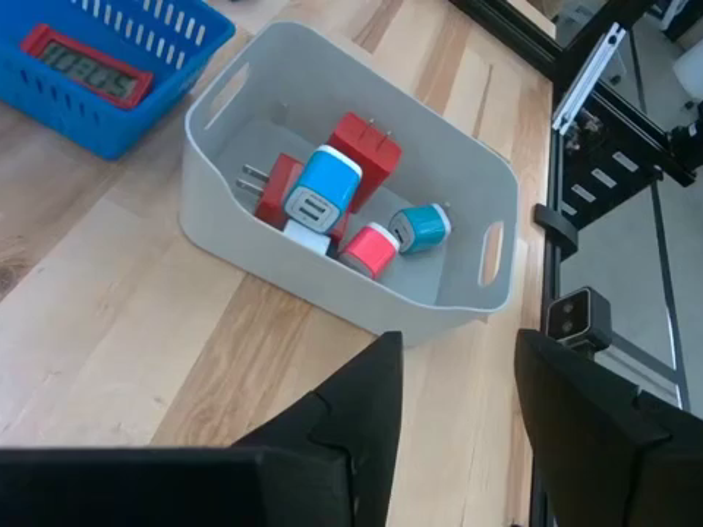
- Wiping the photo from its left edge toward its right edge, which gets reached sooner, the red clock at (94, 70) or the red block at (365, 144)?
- The red clock.
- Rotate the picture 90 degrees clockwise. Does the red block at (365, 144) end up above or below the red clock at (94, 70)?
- Below.
